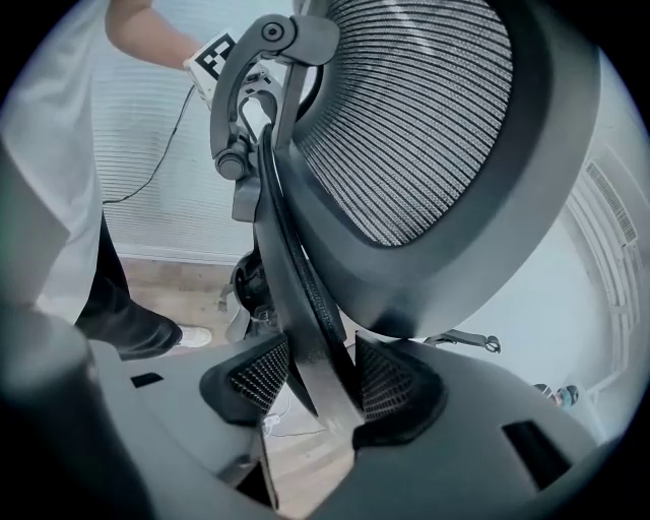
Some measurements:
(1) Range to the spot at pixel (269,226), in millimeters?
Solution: 101 mm
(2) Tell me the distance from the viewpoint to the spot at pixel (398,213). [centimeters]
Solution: 7 cm
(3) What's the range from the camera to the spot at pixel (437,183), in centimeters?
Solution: 6 cm
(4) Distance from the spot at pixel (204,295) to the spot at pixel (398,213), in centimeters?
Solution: 115 cm
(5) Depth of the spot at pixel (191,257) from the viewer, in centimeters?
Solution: 87 cm
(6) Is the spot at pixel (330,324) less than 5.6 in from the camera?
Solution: Yes
